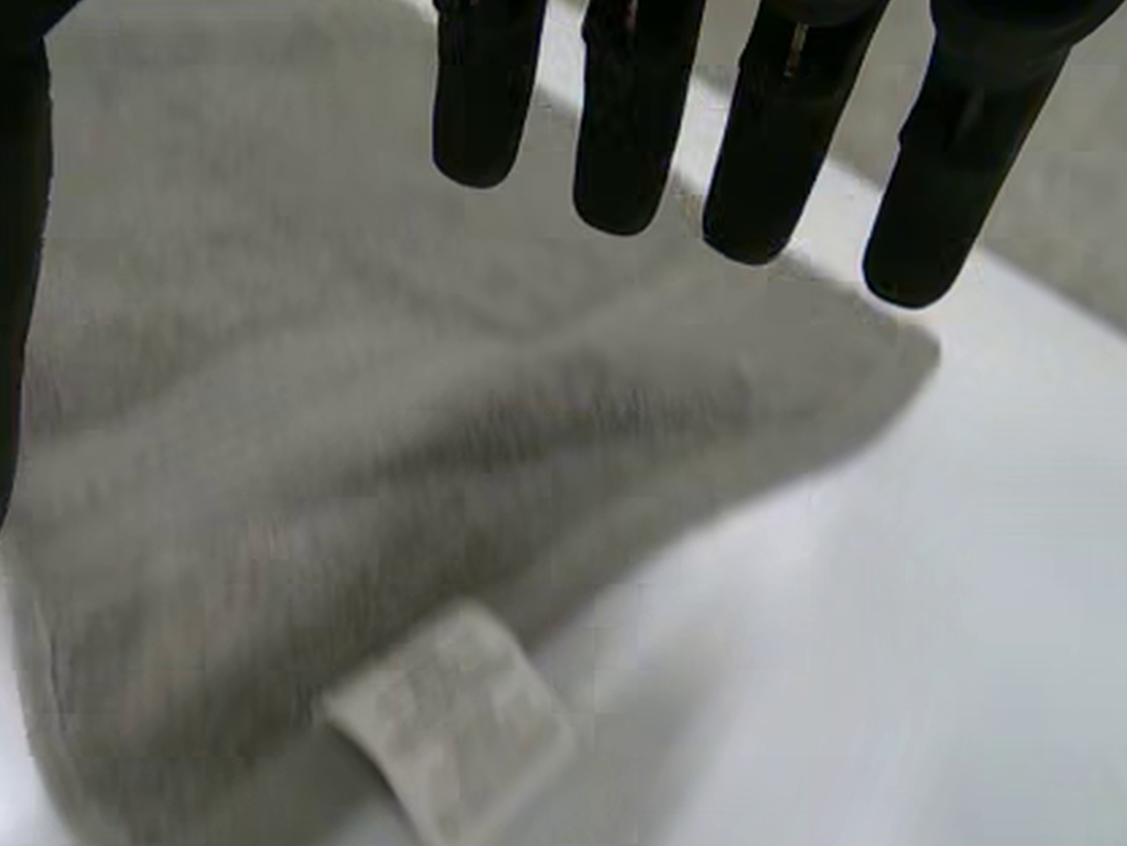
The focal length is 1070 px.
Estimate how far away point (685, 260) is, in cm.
39.1
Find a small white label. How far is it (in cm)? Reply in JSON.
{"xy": [458, 728], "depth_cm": 21.7}
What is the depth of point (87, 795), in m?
0.184
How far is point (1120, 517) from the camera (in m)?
0.392
